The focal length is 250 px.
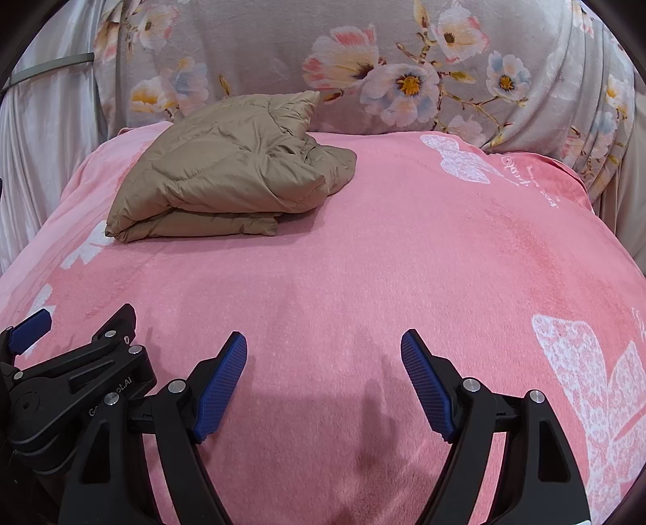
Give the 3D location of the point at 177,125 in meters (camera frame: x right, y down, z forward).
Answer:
(-0.218, -0.216, 0.277)

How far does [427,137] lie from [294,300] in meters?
0.62

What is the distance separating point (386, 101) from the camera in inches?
20.46

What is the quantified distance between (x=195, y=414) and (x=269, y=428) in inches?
2.58

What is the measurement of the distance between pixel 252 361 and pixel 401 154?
1.517ft

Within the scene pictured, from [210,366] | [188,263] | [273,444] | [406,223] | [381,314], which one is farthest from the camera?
[406,223]

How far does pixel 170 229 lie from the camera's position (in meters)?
0.23

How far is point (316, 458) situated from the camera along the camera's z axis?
3.98 inches

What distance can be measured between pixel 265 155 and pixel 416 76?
53.2 cm

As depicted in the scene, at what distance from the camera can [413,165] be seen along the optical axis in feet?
1.36

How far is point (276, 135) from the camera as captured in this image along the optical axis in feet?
0.81

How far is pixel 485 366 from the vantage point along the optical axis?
13.5 cm

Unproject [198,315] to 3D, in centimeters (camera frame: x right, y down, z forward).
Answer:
(-9.6, 3.3, 17.1)

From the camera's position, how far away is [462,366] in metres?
0.14

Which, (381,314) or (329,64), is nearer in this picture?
(381,314)

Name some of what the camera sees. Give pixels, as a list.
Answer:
- floral cover (283, 49)

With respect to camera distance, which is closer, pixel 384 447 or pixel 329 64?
pixel 384 447

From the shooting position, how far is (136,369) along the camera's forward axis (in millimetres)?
78
